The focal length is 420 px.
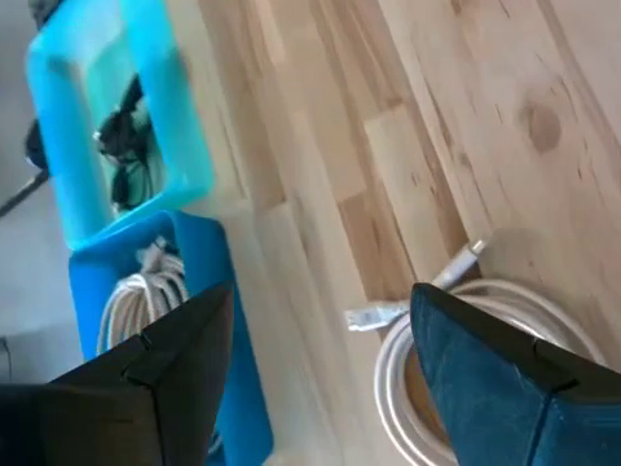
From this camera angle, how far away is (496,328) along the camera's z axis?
0.261 ft

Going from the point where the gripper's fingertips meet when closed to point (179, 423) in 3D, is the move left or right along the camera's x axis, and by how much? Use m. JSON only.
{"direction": "left", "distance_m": 0.026}

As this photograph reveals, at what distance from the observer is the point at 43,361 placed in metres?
2.31

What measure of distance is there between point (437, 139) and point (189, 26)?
294 millimetres

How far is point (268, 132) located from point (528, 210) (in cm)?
22.3

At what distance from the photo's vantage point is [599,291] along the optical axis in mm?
258

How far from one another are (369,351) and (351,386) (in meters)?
0.04

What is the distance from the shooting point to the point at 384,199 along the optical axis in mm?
327

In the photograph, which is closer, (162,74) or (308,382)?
(308,382)

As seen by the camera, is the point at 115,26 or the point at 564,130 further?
the point at 115,26

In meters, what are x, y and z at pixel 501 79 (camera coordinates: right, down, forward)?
(0.126, -0.101, 0.282)

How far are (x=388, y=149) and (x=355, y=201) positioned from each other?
48 millimetres

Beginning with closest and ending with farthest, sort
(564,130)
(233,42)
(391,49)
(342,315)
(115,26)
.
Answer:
(564,130) → (391,49) → (342,315) → (233,42) → (115,26)

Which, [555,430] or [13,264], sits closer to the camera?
[555,430]

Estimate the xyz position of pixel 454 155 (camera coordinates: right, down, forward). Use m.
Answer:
(0.101, -0.054, 0.300)

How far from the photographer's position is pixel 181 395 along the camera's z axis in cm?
6.9

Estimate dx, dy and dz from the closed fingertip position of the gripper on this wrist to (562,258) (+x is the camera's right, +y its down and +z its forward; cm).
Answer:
(15.3, -0.4, 15.8)

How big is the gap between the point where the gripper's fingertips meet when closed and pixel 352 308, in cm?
24.1

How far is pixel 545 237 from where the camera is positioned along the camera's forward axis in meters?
0.27

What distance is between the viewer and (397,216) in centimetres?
32.3

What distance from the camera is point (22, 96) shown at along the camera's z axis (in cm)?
234.5

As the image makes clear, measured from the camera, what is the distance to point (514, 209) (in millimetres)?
281

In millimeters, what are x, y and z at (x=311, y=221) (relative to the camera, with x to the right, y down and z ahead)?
(0, -9, 364)

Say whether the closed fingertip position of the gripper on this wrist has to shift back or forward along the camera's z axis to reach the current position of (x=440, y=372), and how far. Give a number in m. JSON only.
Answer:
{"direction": "back", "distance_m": 0.020}

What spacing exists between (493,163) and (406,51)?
0.347 feet

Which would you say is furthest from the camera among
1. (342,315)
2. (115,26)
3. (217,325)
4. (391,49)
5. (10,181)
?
(10,181)
